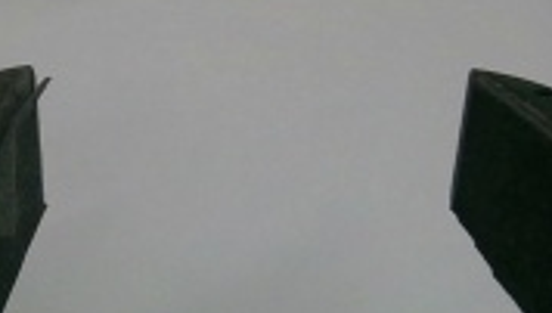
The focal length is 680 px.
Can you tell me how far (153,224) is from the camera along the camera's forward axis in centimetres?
19.7

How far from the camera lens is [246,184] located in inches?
8.58

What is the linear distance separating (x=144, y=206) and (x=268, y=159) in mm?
48

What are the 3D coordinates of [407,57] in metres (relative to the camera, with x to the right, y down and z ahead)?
(0.055, -0.043, 0.293)

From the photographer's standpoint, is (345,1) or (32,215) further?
(345,1)

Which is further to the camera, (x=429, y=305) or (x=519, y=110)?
(x=429, y=305)

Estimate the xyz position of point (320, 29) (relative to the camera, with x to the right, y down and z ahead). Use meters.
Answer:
(0.019, -0.055, 0.292)

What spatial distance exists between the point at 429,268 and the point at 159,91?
4.18 inches

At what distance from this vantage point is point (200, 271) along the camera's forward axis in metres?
0.19

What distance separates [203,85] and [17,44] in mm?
70

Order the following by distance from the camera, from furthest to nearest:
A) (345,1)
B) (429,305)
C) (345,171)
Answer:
(345,1)
(345,171)
(429,305)

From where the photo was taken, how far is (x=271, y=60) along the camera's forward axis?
0.877ft

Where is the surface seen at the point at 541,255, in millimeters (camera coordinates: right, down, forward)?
(32, 12, 89)

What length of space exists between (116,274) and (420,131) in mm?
131

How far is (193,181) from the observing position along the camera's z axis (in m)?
0.21

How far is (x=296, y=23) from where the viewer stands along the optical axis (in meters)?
0.29

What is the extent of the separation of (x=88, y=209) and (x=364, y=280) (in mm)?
83

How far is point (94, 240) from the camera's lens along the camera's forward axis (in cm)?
18.8

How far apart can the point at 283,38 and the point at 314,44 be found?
0.043 ft

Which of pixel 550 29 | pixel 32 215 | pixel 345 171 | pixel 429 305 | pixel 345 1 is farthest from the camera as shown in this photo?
pixel 550 29

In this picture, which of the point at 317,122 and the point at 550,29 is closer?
the point at 317,122

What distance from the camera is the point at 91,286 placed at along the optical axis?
0.18 metres

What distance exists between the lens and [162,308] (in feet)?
0.59
